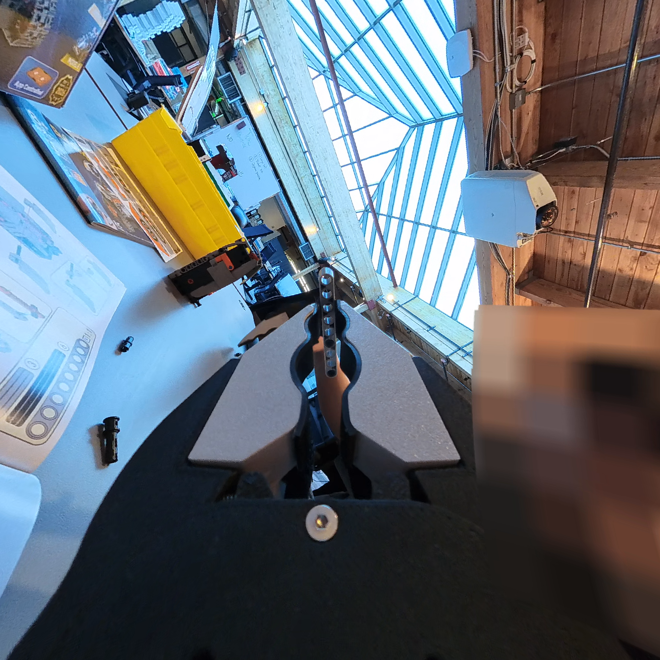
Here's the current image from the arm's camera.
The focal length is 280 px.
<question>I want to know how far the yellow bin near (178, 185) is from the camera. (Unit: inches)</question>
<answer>19.3in</answer>
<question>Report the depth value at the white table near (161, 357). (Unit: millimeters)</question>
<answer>243mm</answer>
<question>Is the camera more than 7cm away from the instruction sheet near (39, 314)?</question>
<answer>yep</answer>
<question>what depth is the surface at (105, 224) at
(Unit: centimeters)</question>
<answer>26.5cm</answer>
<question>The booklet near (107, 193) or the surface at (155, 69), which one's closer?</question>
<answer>the booklet near (107, 193)</answer>
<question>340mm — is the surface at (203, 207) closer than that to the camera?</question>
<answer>nope</answer>
